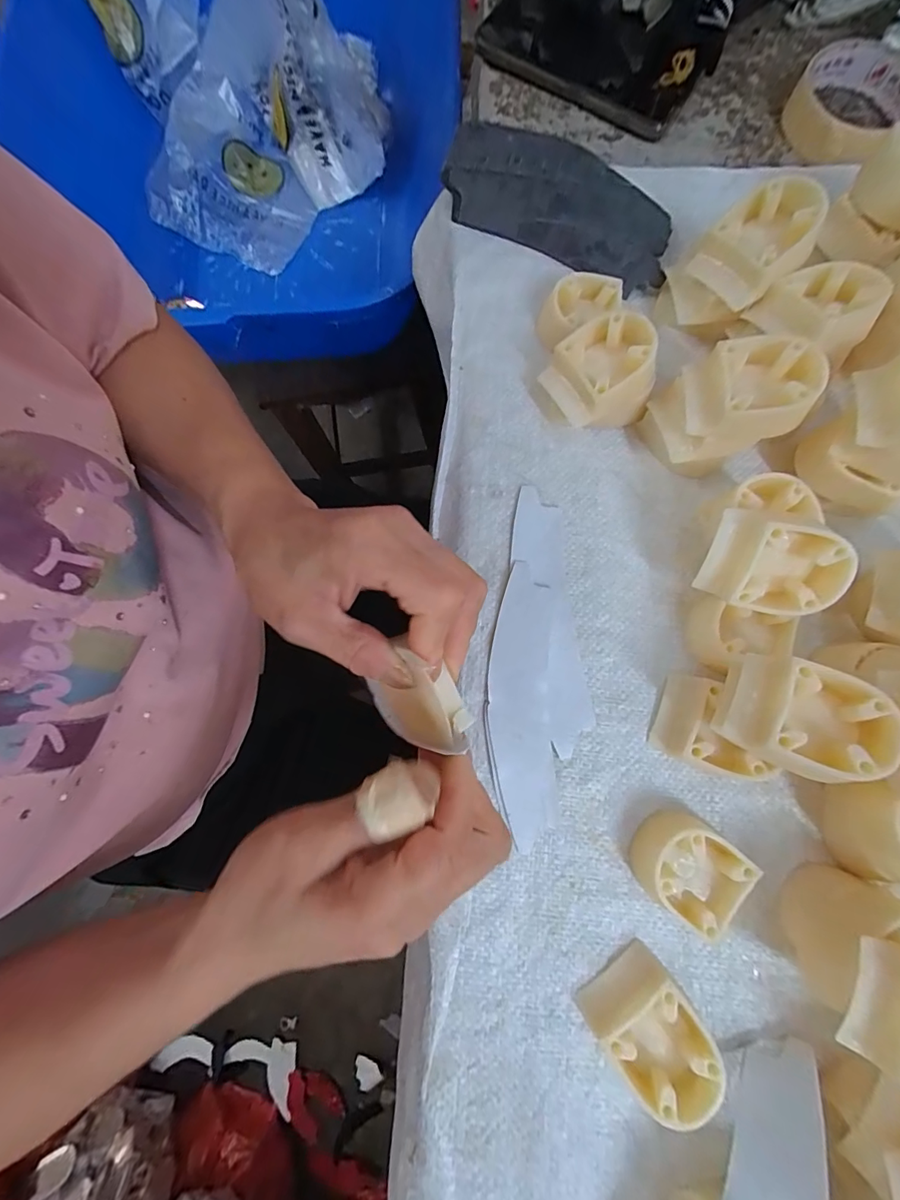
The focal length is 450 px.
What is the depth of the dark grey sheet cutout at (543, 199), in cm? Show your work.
Edge pixels: (449, 153), (667, 247)
True size ≈ 16.3 cm
Size in pixels = sqrt((667 - 449)^2 + (247 - 153)^2) = 237 px
Depth = focal length * true size / size in pixels = 450 * 16.3 / 237 = 30.9 cm
